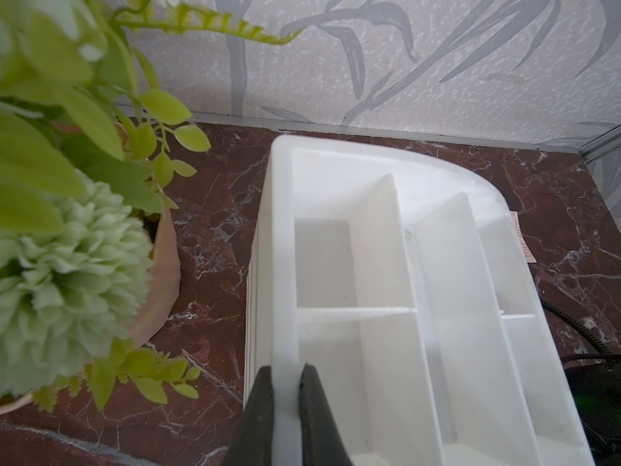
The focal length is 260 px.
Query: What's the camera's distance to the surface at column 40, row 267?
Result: 61 millimetres.
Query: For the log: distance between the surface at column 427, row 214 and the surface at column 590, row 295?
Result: 532 millimetres.
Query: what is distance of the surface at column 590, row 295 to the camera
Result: 502 millimetres.
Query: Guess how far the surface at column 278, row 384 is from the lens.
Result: 83 millimetres.
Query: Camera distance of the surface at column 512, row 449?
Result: 134 millimetres.
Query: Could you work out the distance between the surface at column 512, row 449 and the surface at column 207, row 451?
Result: 284 millimetres.
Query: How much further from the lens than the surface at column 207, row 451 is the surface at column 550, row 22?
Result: 118 millimetres.
